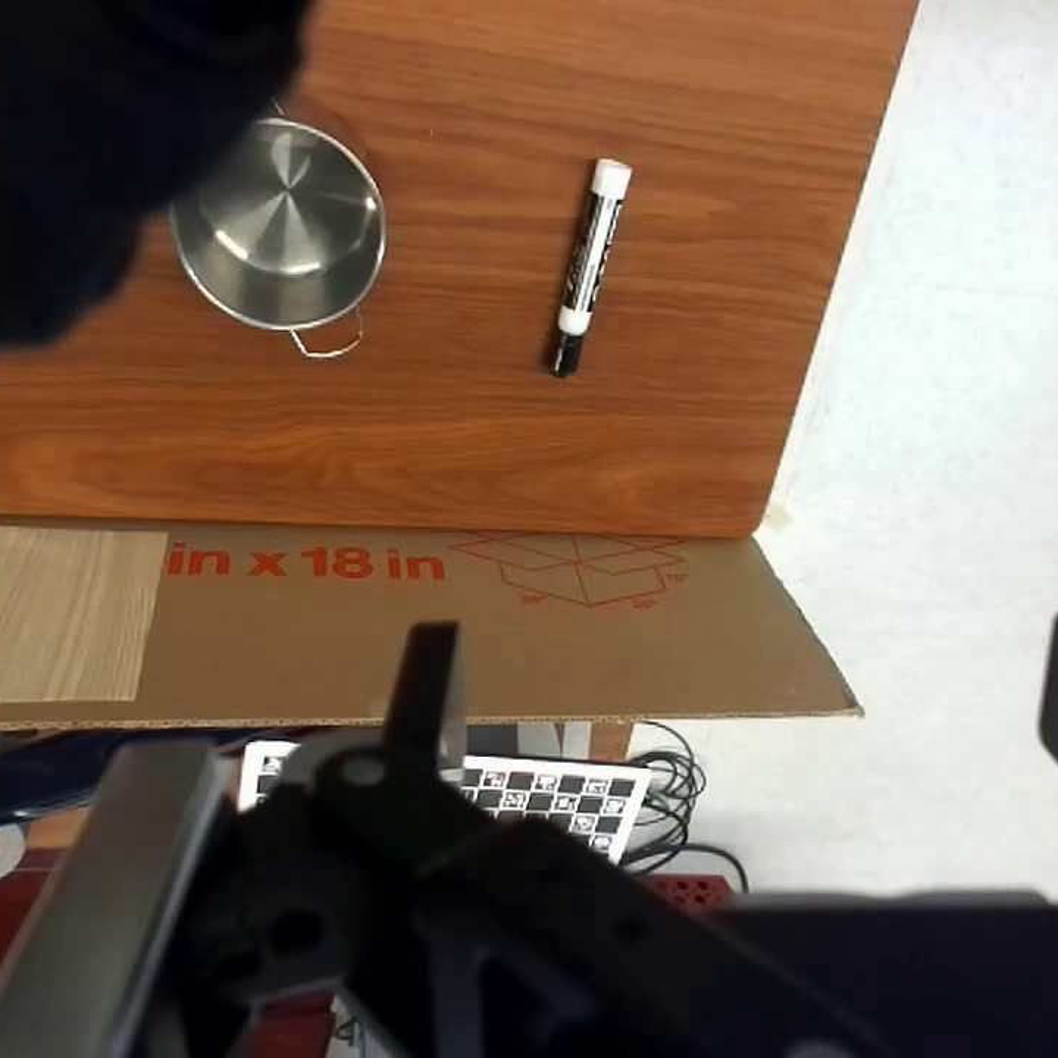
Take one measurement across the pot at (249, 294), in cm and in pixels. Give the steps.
Actual span ~ 10.3 cm
Edge pixels: (240, 321), (332, 137)
Span in pixels = sqrt((332 - 240)**2 + (321 - 137)**2) = 206 px
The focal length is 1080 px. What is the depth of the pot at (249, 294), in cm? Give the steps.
Depth = focal length * actual span / span in pixels = 1080 * 10.3 / 206 = 54.0 cm
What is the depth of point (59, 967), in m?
0.083
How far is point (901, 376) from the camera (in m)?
1.398
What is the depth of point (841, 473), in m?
1.466
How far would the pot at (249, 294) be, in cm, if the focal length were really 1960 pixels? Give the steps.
Depth = focal length * actual span / span in pixels = 1960 * 10.3 / 206 = 98.0 cm
